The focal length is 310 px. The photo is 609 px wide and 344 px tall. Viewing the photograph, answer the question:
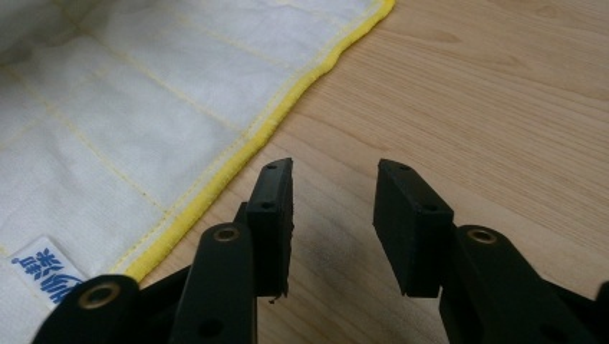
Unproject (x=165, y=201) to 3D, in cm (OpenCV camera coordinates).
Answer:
(-5.5, 1.2, 12.5)

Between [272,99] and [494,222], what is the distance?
0.111 m

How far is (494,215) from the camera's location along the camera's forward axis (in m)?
0.125

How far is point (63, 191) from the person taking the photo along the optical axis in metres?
0.125

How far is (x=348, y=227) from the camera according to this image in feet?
0.400

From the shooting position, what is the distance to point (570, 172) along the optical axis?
0.443ft

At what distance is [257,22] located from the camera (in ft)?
0.584

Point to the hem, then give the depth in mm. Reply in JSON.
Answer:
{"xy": [244, 151], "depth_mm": 138}

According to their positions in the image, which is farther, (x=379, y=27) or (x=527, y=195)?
(x=379, y=27)

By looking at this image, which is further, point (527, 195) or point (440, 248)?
point (527, 195)

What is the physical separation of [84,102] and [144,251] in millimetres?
91

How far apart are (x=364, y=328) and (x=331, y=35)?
0.486 feet

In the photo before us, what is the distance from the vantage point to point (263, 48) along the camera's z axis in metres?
0.170

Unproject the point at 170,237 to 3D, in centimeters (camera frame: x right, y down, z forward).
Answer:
(-5.0, 2.5, 11.7)

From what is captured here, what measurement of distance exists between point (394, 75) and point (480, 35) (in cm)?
6.6

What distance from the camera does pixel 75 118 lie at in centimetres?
14.8

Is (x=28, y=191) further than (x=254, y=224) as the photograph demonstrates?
Yes

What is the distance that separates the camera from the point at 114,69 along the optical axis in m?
0.166
